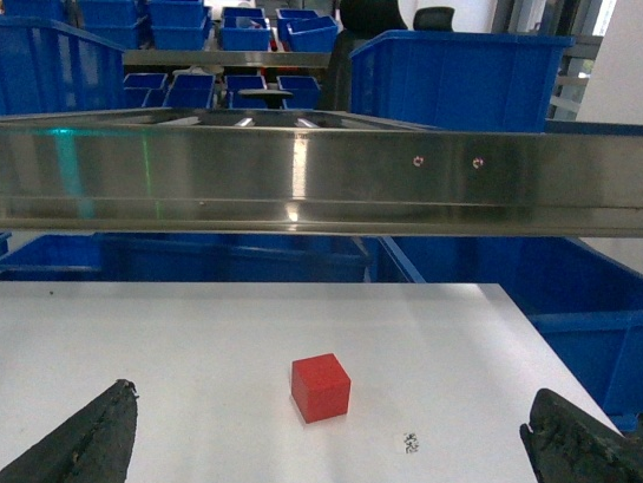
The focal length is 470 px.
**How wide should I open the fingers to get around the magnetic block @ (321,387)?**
Close to 5.1 cm.

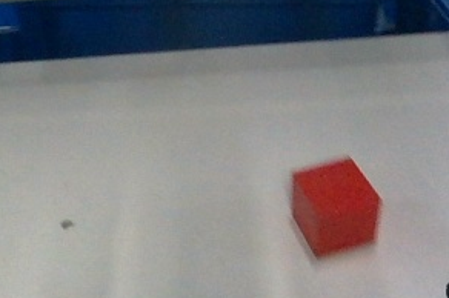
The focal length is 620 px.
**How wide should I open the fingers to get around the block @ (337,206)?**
Close to 4.9 cm.

